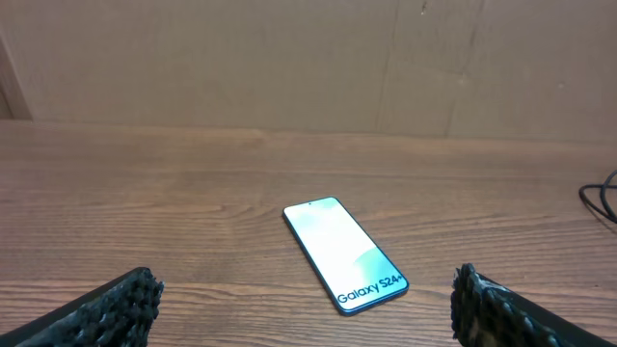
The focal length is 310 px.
closest to cam between the spot at pixel column 286, row 314 and the spot at pixel column 92, row 56?
The spot at pixel column 286, row 314

the spot at pixel column 151, row 269 further from lens than the spot at pixel column 600, row 47
Nope

Camera-to-spot at pixel column 392, row 15 range?
Approximately 0.529 meters

Give me the range from the camera to the spot at pixel column 332, row 41.
Approximately 0.547 meters

Looking at this photo, what's the depth of the spot at pixel column 511, row 166?
Approximately 0.526 meters

Between the spot at pixel column 92, row 56 and the spot at pixel column 151, row 269, what's the distance?
Approximately 0.448 meters

